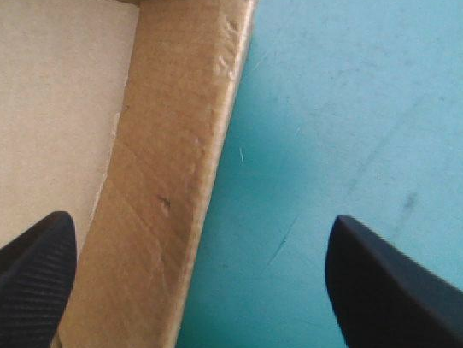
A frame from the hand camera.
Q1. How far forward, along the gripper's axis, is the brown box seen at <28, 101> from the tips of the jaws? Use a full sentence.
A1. The gripper's remaining advance to be level with the brown box seen at <28, 101> is 14.0cm.

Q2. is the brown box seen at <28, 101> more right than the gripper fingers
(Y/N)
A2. N

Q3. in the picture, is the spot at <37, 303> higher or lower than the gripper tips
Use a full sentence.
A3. In the picture, the spot at <37, 303> appears lower than the gripper tips.

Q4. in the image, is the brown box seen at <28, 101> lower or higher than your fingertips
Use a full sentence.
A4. In the image, the brown box seen at <28, 101> appears higher than the fingertips.

